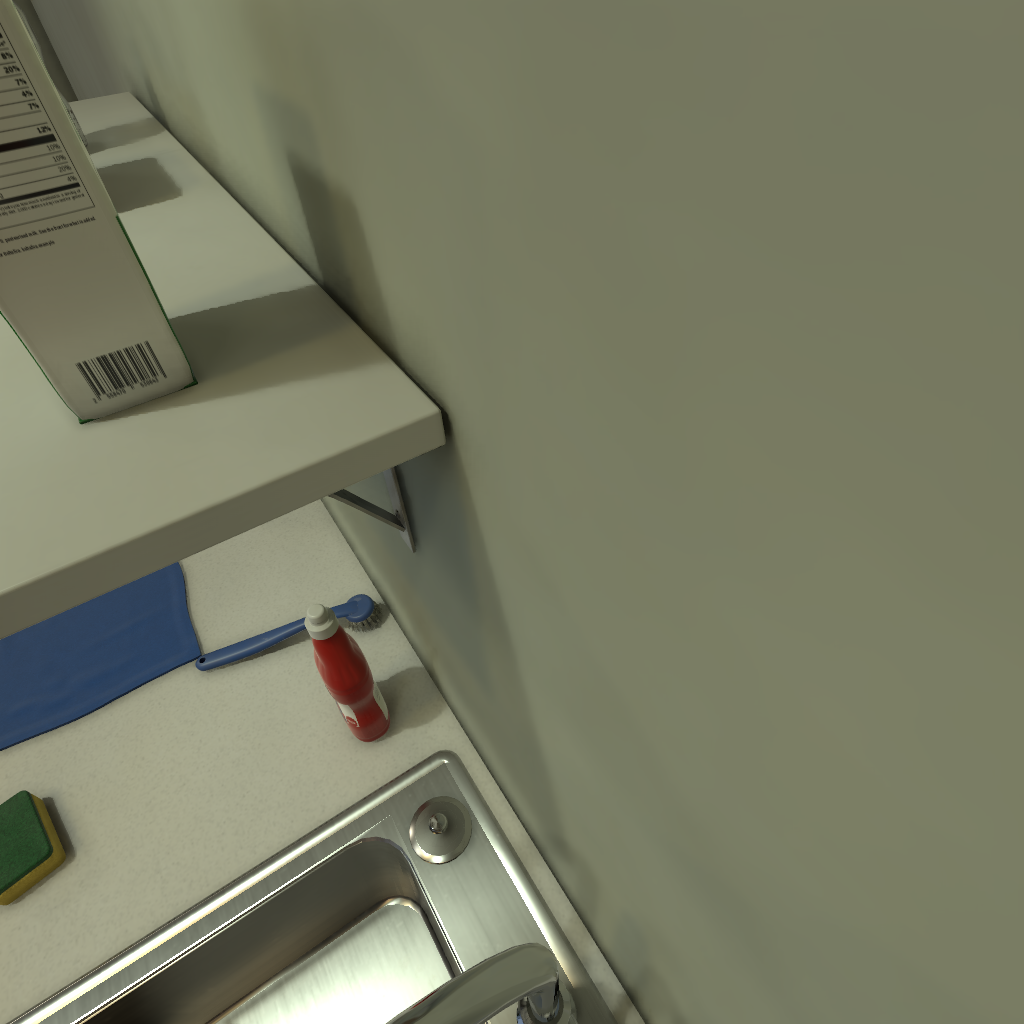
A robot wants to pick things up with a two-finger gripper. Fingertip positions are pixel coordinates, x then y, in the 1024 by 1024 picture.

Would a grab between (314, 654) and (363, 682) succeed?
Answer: No

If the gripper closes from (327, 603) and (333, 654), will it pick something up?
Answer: Yes

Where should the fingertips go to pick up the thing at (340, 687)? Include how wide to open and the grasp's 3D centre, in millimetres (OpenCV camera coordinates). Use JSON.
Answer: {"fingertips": [[299, 656], [341, 599]], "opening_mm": 73, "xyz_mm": [-194, 117, 627]}

